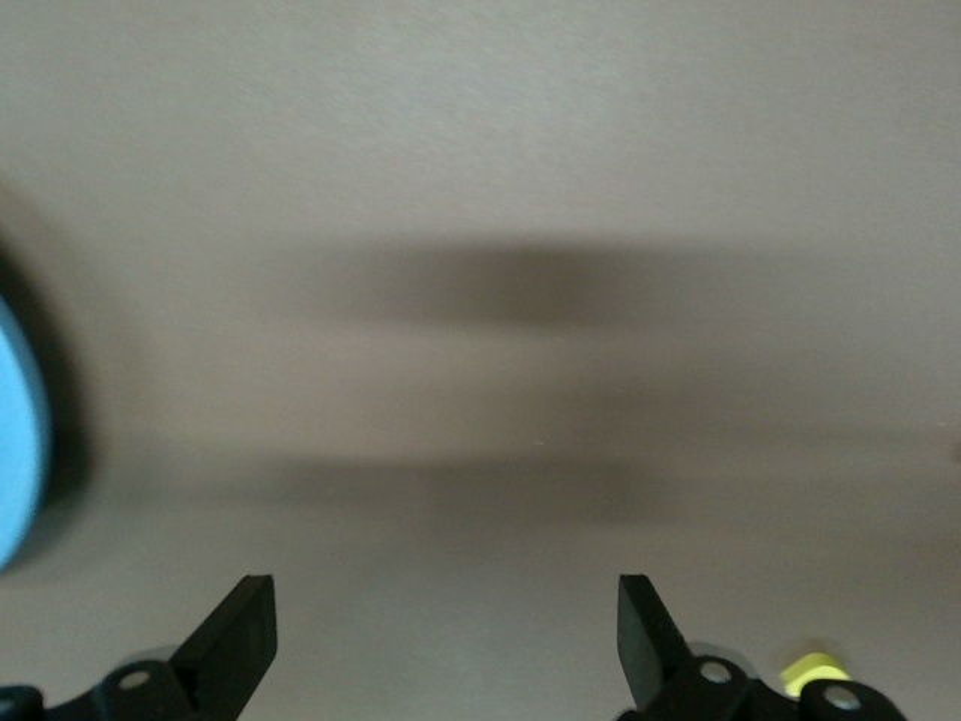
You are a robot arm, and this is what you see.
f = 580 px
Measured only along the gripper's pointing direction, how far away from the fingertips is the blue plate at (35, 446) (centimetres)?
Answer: About 5.2 cm
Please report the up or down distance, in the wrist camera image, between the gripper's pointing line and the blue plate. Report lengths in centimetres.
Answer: Up: 2.8 cm
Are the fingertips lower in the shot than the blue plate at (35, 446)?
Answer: Yes
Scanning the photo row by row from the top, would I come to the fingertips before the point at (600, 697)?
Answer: Yes
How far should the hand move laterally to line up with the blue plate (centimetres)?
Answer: Left: 15.7 cm
